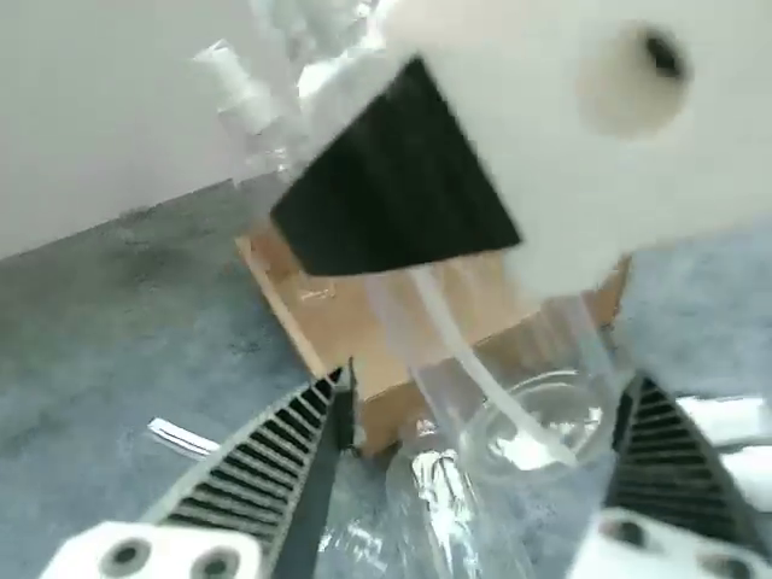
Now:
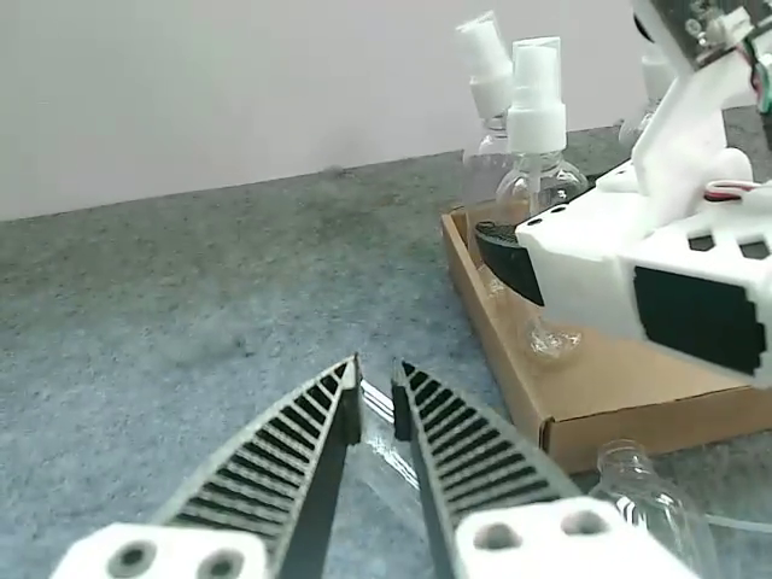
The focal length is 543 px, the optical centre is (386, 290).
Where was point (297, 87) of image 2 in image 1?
[66, 137]
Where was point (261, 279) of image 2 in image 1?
[64, 344]
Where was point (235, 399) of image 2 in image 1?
[53, 478]
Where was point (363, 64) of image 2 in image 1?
[132, 103]
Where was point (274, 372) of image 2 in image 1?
[90, 439]
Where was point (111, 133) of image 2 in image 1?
out of view
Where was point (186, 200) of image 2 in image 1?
out of view
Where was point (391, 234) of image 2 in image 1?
[199, 266]
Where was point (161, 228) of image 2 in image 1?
out of view
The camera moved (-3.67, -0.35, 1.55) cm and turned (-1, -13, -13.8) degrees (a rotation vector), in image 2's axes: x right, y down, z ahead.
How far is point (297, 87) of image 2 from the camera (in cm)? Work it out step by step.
In image 1: (66, 137)
Lens distortion: small
Corrected for the turn = (66, 137) rotated by (1, 13, 13.8) degrees = (254, 89)
Shift in x = 254 - 297 = -43 px
Pixels from centre = 254 - 386 = -132 px
Depth = (focal length × move right - pixels from centre × move ahead) / shift = (543 × (-3.67) - (-132) × 1.55) / (-43) = (-1992.81 - (-204.6)) / (-43) = -1788.21 / (-43) = 41.6 cm
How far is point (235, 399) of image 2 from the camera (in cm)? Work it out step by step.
In image 1: (53, 478)
Lens distortion: small
Corrected for the turn = (53, 478) rotated by (1, 13, 13.8) degrees = (175, 387)
Shift in x = 175 - 235 = -60 px
Pixels from centre = 175 - 386 = -211 px
Depth = (focal length × move right - pixels from centre × move ahead) / shift = (543 × (-3.67) - (-211) × 1.55) / (-60) = (-1992.81 - (-327.05)) / (-60) = -1665.76 / (-60) = 27.8 cm
